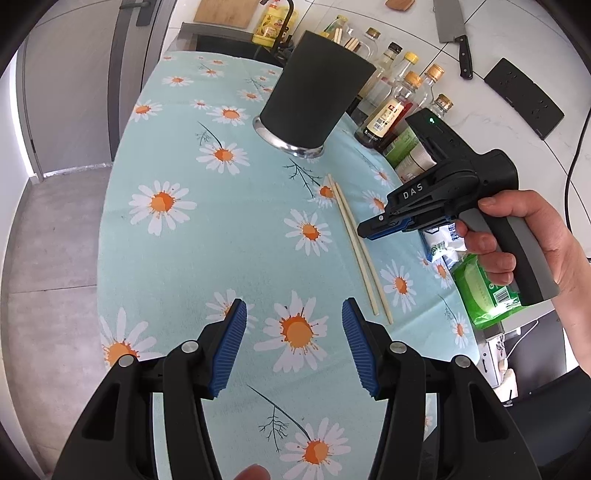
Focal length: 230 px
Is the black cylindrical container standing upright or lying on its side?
The black cylindrical container is standing upright.
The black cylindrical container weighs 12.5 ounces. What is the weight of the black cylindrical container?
12.5 ounces
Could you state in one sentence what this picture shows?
The picture shows a gripper's view of a cloth-covered table with wooden sticks, bottles and a dark container, while a person's hand holds a black device on the right.
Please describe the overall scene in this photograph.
A table covered with a pale blue, flower-patterned cloth holds a pair of light wooden sticks, a dark cylindrical container and a group of bottles. A hand on the right holds a black device above the table, and two dark gripper fingers with blue inner surfaces extend from the bottom edge. A grey floor and a grey door are visible on the left.
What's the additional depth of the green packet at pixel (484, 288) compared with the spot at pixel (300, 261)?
Approx. 0.079m
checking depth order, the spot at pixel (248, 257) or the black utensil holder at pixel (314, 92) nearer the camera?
The spot at pixel (248, 257)
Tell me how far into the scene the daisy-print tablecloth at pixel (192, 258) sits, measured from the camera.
Approx. 0.165m
